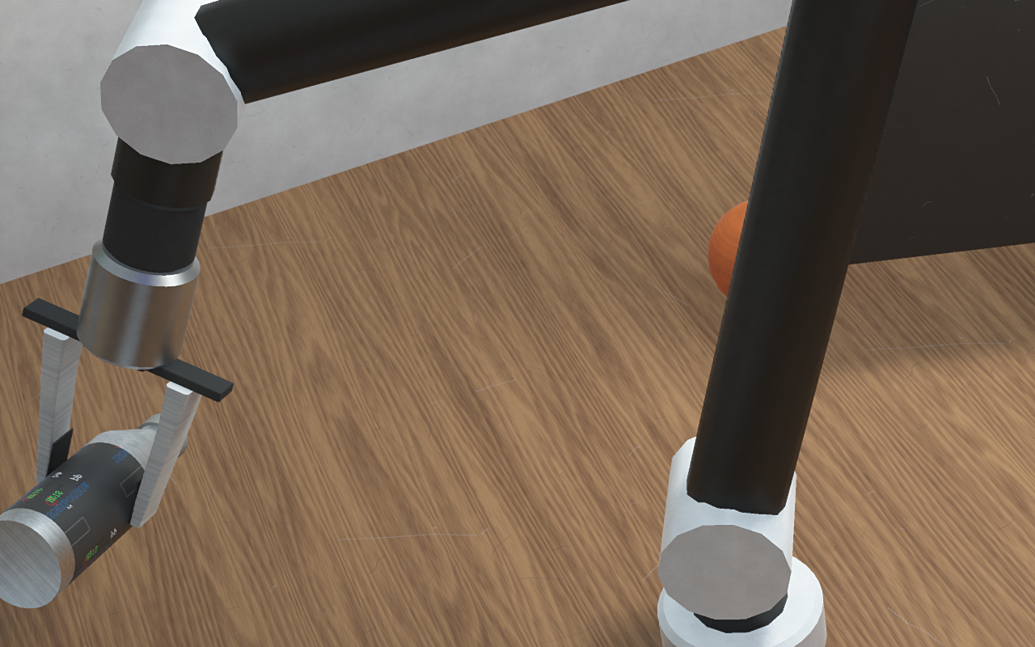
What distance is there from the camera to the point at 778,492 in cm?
119.3

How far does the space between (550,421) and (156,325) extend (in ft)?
1.167

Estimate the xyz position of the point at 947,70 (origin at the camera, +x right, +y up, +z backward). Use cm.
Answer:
(25.2, 14.8, -130.6)

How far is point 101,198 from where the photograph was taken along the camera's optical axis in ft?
6.479

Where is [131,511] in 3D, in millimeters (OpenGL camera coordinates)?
(-220, -107, -1270)

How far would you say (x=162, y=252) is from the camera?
118.7cm

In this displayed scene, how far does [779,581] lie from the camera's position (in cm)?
120.4

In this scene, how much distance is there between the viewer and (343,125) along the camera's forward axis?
2018 mm

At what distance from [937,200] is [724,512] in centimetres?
28.5

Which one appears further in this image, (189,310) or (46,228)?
(46,228)

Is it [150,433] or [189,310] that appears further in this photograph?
[150,433]

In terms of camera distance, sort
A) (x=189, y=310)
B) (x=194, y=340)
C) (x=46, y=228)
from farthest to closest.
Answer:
(x=46, y=228) → (x=194, y=340) → (x=189, y=310)

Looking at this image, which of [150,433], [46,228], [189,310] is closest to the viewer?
[189,310]

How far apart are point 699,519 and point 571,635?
16.3cm

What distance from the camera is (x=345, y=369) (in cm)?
156.2

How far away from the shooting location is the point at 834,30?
100.6 cm

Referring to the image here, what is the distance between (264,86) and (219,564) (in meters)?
0.407

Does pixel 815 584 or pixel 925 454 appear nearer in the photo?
pixel 815 584

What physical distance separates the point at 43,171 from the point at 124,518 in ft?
2.432

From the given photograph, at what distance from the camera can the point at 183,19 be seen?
112.8cm

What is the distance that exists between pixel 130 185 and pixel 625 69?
3.222 feet

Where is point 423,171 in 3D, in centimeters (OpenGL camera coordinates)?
(-7.4, 12.0, -175.1)

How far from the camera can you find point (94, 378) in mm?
1602
